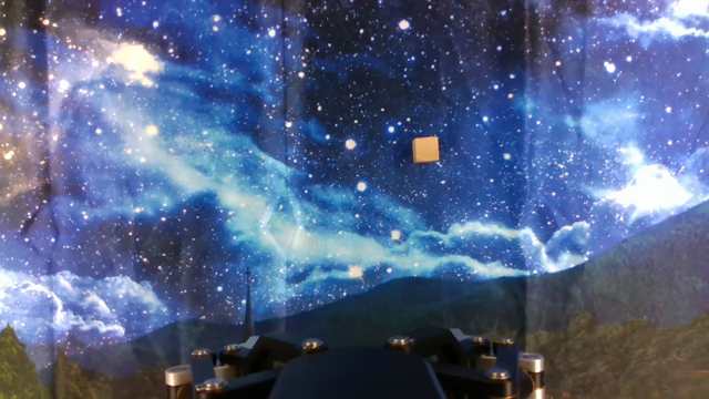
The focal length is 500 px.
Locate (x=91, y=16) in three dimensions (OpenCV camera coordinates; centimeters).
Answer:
(-22.8, -16.3, 42.8)

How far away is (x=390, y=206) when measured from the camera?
1.429 feet

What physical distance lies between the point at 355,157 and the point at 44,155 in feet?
0.870

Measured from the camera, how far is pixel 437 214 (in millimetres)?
436

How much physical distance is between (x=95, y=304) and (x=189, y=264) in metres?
0.087

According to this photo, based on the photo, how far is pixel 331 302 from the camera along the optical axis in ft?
1.429

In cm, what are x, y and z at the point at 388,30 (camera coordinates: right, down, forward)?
(2.5, -15.2, 43.2)

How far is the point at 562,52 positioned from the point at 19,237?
0.494 m

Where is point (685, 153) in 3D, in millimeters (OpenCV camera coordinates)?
(286, -47, 439)

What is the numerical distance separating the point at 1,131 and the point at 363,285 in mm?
337

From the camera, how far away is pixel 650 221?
0.440 m

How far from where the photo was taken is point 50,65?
42.8 centimetres

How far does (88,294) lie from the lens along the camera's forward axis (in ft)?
1.414

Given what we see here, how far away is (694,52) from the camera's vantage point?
437 millimetres

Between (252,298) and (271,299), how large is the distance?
17 millimetres

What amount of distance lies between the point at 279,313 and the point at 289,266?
0.135 feet

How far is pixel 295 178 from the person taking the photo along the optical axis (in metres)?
0.433

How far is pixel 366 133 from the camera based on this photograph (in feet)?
1.426
